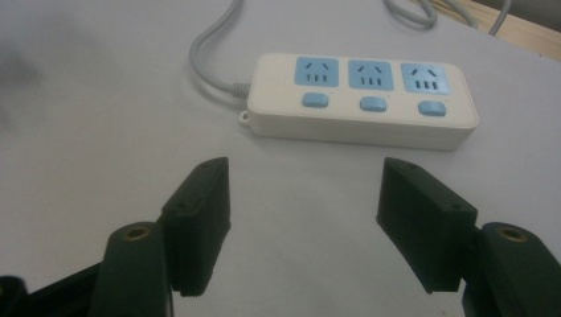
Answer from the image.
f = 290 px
how long is the thing, the power strip at pixel x=338, y=99
I need it in mm.
Answer:
163 mm.
